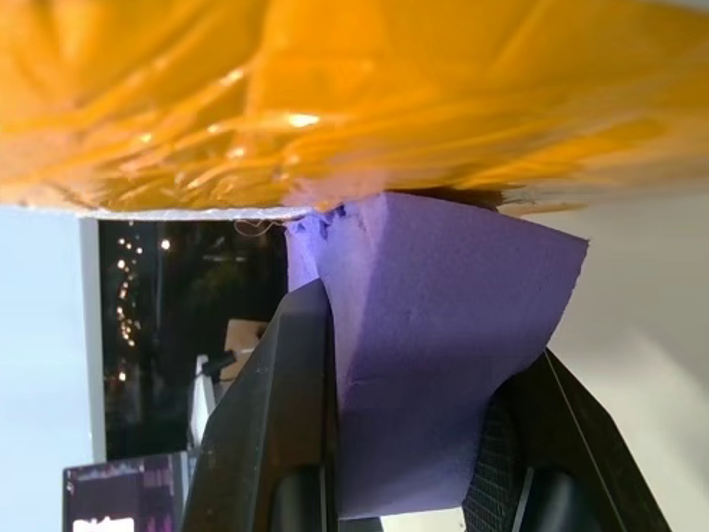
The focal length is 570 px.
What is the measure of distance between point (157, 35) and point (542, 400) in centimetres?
5.8

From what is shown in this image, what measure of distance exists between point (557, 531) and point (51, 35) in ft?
0.231

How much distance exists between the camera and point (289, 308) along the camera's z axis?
0.259 ft

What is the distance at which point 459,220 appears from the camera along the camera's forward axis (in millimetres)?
61

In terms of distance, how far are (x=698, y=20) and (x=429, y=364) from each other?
0.042 meters

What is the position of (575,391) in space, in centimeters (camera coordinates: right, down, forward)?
(2.7, 1.6, 7.1)

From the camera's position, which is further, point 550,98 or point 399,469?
point 399,469

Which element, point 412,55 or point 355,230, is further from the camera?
point 355,230

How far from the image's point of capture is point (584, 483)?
6.3cm

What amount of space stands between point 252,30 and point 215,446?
0.043 m

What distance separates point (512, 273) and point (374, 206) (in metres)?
0.018

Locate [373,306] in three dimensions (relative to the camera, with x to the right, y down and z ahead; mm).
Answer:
(2, 4, 62)

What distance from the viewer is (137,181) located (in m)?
0.064

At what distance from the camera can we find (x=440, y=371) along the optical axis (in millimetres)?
68

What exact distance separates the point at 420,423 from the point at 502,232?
26 millimetres

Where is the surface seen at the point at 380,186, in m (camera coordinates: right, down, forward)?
(0.003, -0.009, 0.060)

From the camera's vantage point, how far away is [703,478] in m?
0.120

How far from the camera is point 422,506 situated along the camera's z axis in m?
0.080

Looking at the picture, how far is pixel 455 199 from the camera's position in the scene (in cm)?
6.7

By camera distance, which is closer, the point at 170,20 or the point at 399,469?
the point at 170,20

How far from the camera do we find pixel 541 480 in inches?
2.53
